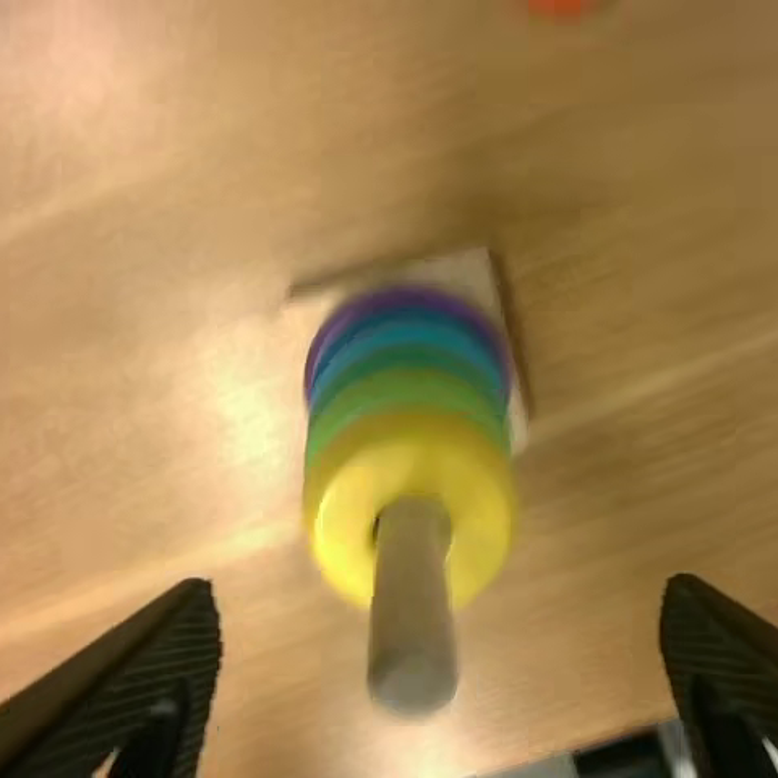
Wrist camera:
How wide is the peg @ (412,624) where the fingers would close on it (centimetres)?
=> 1.4 centimetres
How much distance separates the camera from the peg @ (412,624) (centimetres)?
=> 9.9 centimetres
